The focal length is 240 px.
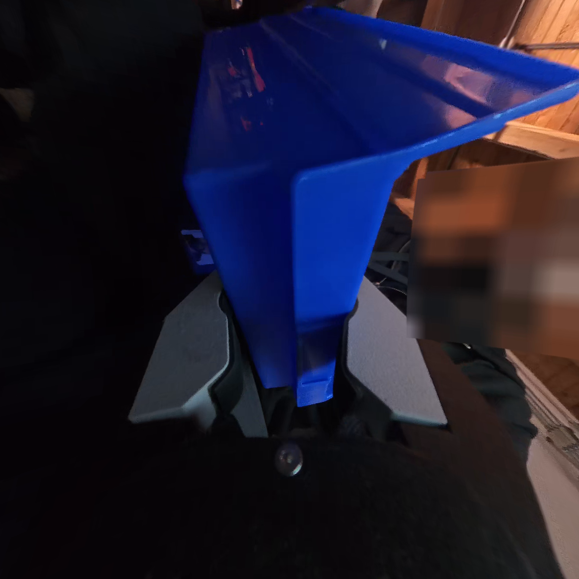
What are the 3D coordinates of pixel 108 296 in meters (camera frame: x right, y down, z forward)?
(-0.135, 0.005, 0.182)

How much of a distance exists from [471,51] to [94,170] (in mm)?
227

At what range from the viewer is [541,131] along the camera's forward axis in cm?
212.2

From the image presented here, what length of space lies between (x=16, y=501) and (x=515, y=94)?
228 millimetres

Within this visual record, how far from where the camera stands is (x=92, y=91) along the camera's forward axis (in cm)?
16.6

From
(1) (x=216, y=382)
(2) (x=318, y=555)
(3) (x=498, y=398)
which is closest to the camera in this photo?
(2) (x=318, y=555)

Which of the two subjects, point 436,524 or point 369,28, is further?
point 369,28

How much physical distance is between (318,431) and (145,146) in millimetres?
391

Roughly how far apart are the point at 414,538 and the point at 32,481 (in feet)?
0.533

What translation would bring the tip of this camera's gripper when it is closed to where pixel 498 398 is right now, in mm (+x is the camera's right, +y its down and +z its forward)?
(329, 187, 230)

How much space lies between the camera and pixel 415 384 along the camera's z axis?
0.068 meters

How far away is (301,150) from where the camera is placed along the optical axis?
5.8 cm

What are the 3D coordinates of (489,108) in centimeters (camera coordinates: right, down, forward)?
(4.8, -4.3, 5.8)

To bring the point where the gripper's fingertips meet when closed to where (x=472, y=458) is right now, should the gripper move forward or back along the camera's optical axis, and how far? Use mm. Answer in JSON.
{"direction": "back", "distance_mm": 99}

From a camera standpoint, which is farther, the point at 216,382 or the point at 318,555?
the point at 216,382

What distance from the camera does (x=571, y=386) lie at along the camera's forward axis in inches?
94.86

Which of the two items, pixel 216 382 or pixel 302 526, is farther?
pixel 216 382

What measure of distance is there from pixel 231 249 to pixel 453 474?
7.6 cm

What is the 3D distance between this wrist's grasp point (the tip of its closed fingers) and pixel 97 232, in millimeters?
150

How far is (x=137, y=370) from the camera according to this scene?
0.072 m

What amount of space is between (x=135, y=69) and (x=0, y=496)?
256mm

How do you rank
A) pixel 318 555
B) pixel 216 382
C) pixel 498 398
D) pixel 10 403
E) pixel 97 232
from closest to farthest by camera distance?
pixel 318 555, pixel 216 382, pixel 10 403, pixel 97 232, pixel 498 398

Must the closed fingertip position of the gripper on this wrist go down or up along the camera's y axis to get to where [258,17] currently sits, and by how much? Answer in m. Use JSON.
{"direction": "up", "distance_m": 0.477}

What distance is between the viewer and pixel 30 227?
0.163m

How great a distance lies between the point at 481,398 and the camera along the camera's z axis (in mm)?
65

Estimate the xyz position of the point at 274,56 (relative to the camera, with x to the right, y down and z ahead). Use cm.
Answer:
(-0.7, -11.1, 11.6)

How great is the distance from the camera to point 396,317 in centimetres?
9.3
